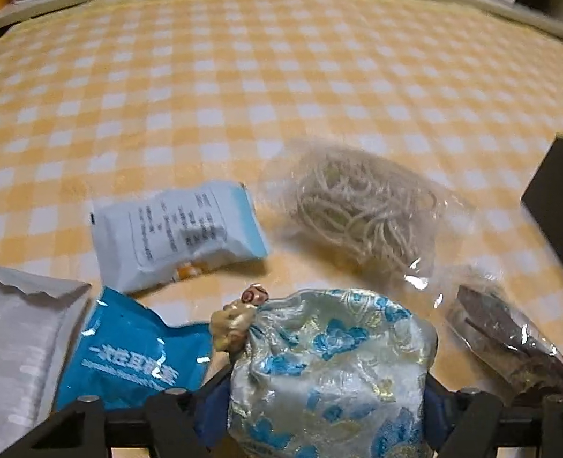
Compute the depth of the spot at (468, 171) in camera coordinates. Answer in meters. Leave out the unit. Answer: 0.296
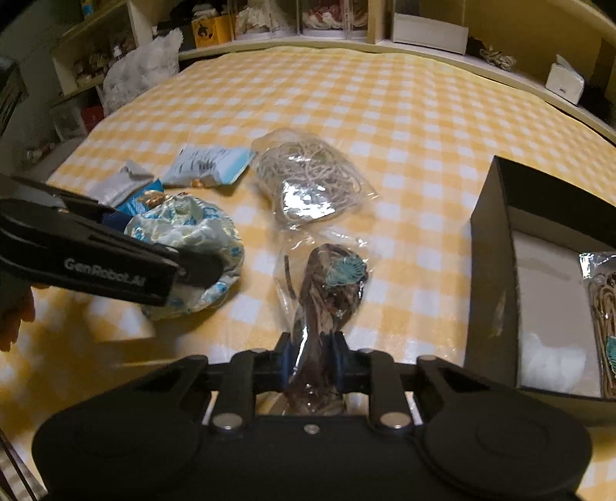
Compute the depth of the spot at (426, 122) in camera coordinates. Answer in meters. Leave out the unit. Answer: 0.308
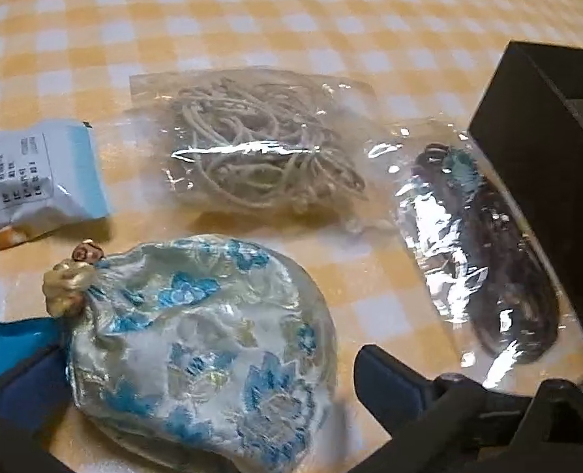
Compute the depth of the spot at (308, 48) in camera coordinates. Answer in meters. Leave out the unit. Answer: 0.289
